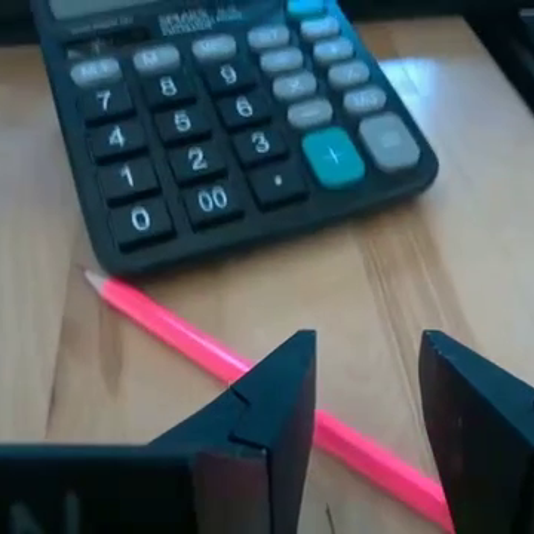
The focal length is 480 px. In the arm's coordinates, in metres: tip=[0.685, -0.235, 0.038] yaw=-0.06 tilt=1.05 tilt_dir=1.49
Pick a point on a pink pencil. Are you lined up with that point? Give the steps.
Pink pencil: at (169, 330)
Spot straight below the gripper: (361, 403)
Error right in the picture ≈ -0.054 m
Error up in the picture ≈ 0.020 m
Picture right, in the arm's axes = (cos(yaw), sin(yaw)) = (cos(-0.06), sin(-0.06)) = (0.998, -0.060)
Picture up, in the arm's axes = (-sin(yaw), cos(yaw)) = (0.060, 0.998)
Move = error right × picture right + error up × picture up = -0.054 × (0.998, -0.060) + 0.020 × (0.060, 0.998) = (-0.053, 0.023) m
New position = tip + move = (0.685, -0.235) + (-0.053, 0.023) = (0.632, -0.212) m
Distance to move = √((-0.053)² + 0.023²) = 0.058 m
Lined up (within 0.02 m)? 0.058 ≥ 0.02, so no
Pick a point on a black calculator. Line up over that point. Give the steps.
Black calculator: at (220, 126)
Spot straight below the gripper: (361, 403)
Error right in the picture ≈ -0.047 m
Error up in the picture ≈ 0.089 m
Picture right, in the arm's axes = (cos(yaw), sin(yaw)) = (cos(-0.06), sin(-0.06)) = (0.998, -0.060)
Picture up, in the arm's axes = (-sin(yaw), cos(yaw)) = (0.060, 0.998)
Move = error right × picture right + error up × picture up = -0.047 × (0.998, -0.060) + 0.089 × (0.060, 0.998) = (-0.042, 0.092) m
New position = tip + move = (0.685, -0.235) + (-0.042, 0.092) = (0.643, -0.143) m
Distance to move = √((-0.042)² + 0.092²) = 0.101 m
Lined up to begin with (within 0.02 m)? 0.101 ≥ 0.02, so no
